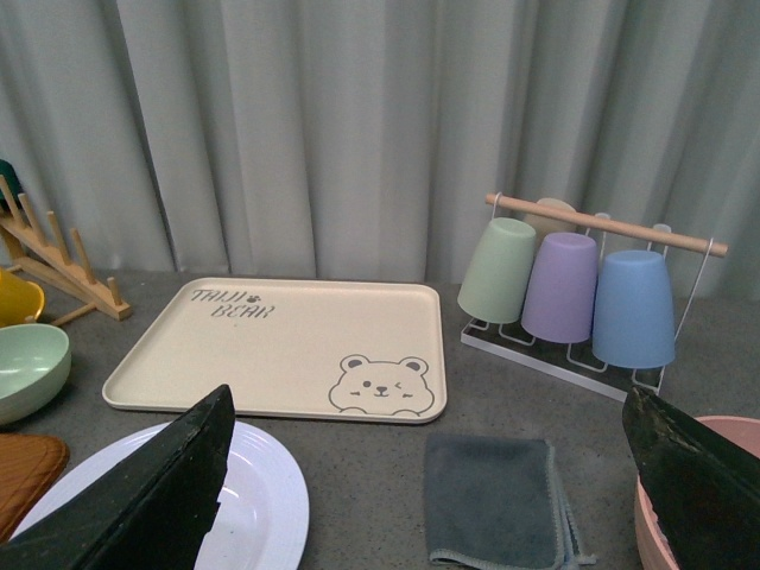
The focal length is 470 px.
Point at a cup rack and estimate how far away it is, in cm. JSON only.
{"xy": [507, 341], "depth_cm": 61.5}
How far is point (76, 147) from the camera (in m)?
0.664
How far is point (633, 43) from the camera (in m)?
0.621
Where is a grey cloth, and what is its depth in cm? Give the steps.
Position in the image: (496, 510)
Edge pixels: (424, 501), (567, 501)
Apparent size = 567 - 424 = 143 px
Real size: about 12.3 cm
Depth = focal length * real size / apparent size = 470 * 12.3 / 143 = 40.4 cm
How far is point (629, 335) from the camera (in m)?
0.478
